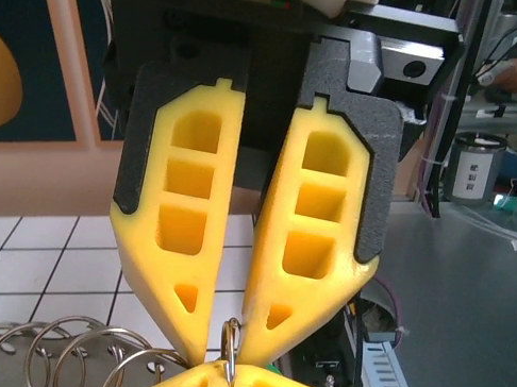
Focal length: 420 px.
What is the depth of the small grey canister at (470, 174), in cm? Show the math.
Actual size: about 12.1 cm
Endpoints: (462, 203), (483, 134)
Size in the image = sqrt((483 - 462)^2 + (203 - 134)^2) = 72 px
Depth = focal length * actual size / size in the image = 420 * 12.1 / 72 = 70.6 cm
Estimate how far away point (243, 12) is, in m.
0.11
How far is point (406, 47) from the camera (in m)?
0.12
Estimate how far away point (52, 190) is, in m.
0.77
